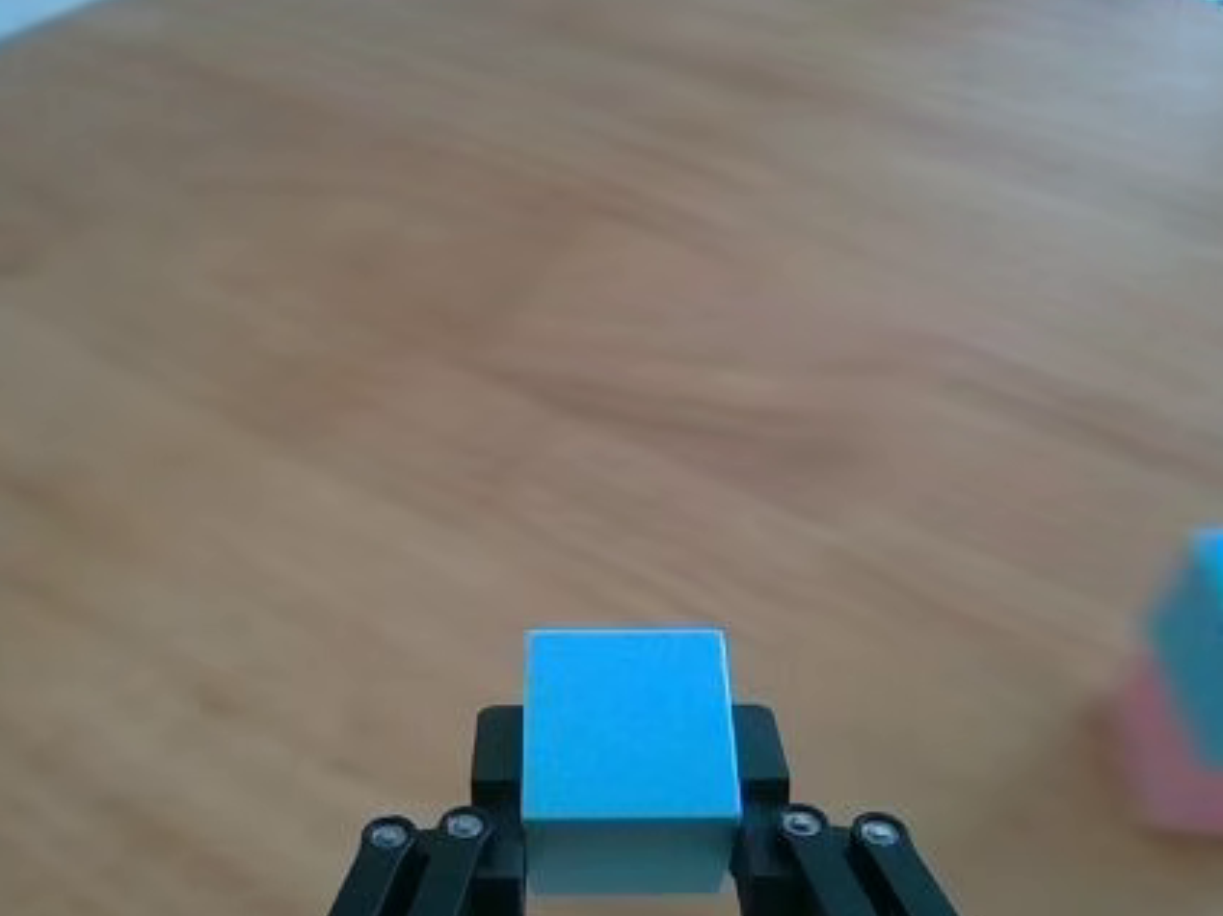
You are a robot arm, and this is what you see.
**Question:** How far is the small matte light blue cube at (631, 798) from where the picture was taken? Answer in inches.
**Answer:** Close to 6in.

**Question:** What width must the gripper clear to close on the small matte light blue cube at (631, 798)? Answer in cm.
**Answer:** About 3cm, judging by the image.

